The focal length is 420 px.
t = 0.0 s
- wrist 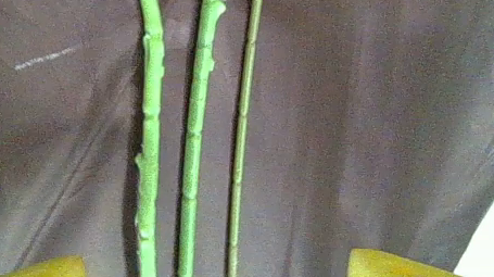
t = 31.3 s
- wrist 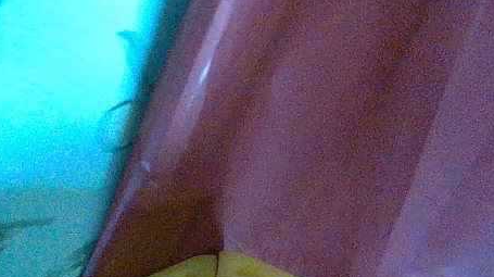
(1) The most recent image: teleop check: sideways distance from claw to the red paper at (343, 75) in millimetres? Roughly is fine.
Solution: 25 millimeters right
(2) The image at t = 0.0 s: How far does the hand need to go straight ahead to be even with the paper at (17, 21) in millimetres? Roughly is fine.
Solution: 32 millimeters
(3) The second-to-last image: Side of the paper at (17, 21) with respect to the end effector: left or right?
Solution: Left
